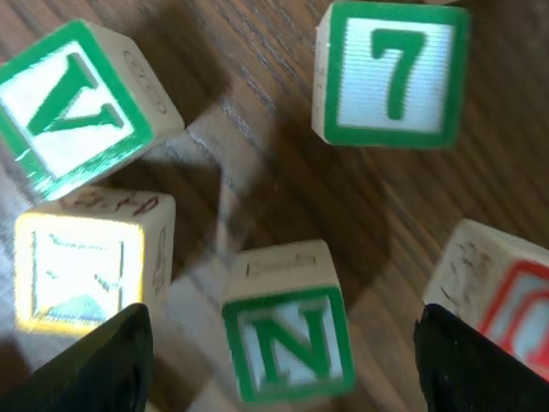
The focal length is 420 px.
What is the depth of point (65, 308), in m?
0.098
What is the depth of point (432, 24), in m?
0.086
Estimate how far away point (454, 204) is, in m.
0.125
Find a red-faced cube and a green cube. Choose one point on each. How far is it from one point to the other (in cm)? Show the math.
Red-faced cube: pixel (534, 302), depth ≈ 9.9 cm
Green cube: pixel (392, 46), depth ≈ 8.7 cm
Gap across the image ≈ 6.9 cm
Depth gap = 9.9 − 8.7 = 1.2 cm
Straight-line distance = √(gap across the image² + depth gap²) = √(6.9² + 1.2²) = 7.0 cm
